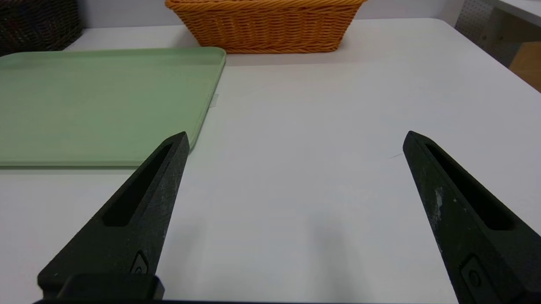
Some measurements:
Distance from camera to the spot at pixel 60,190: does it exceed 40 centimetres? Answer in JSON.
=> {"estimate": false}
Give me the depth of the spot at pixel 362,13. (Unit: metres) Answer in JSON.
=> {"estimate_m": 0.556}
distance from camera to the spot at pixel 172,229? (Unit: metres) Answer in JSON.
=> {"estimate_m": 0.218}
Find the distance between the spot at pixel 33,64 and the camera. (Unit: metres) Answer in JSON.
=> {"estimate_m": 0.460}
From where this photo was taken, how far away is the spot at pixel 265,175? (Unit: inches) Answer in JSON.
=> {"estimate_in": 10.1}
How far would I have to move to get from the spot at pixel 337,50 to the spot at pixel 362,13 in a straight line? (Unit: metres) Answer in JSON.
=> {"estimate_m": 0.169}
